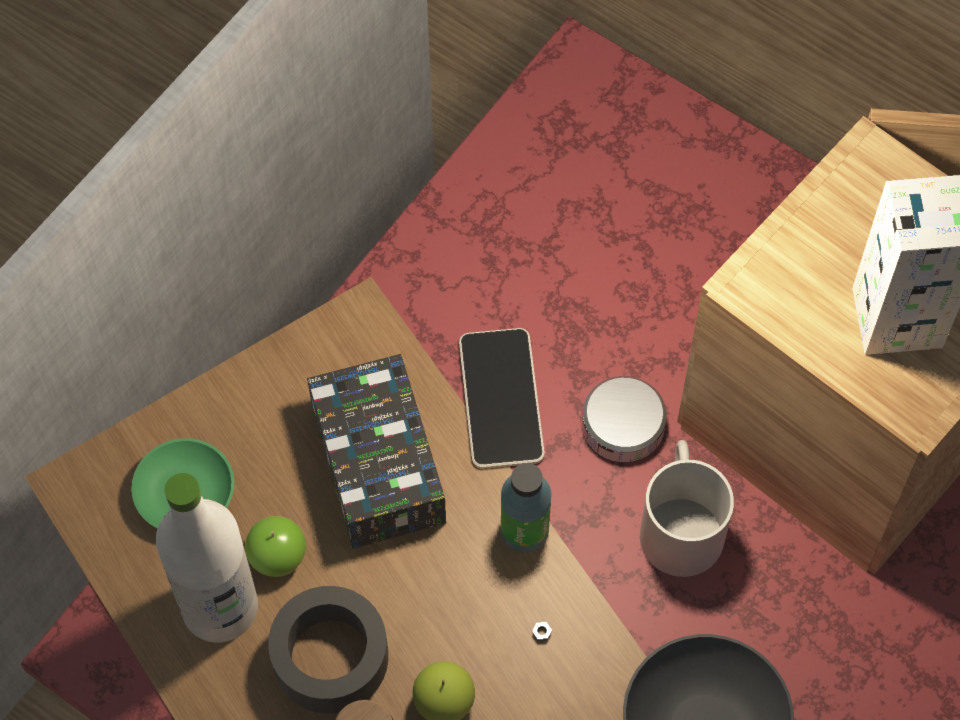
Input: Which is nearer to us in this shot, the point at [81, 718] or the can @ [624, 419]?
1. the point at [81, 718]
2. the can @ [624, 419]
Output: 2
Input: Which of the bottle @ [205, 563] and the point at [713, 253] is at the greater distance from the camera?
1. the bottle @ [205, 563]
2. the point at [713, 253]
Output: 2
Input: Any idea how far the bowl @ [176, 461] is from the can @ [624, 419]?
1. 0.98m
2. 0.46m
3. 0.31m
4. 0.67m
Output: 2
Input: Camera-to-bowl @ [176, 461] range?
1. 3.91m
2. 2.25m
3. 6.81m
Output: 2
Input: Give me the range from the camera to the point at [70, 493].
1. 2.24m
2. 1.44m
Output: 1
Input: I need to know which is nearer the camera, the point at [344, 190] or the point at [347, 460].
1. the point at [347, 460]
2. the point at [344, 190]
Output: 1
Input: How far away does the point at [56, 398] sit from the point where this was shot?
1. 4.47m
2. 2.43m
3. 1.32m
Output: 2
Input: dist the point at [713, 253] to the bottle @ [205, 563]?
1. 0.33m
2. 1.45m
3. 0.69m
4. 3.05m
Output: 3
